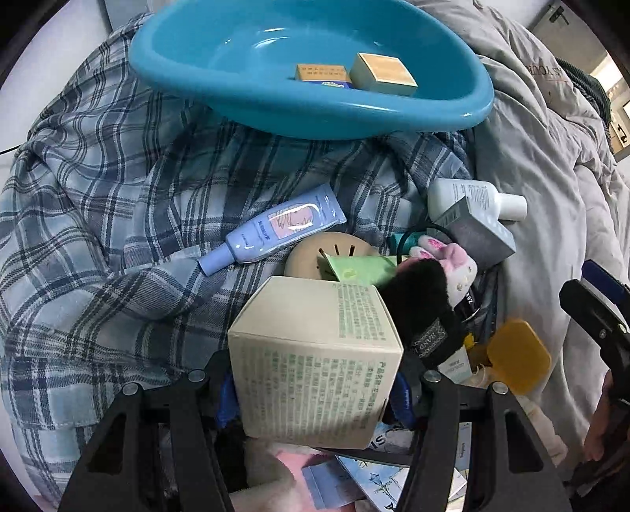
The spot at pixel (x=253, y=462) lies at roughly 104 mm from the camera.
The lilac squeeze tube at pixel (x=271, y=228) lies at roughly 164 mm from the camera.
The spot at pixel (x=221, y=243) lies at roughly 156 mm from the camera.
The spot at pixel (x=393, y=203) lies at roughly 186 mm from the camera.
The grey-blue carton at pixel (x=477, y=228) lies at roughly 137 mm from the camera.
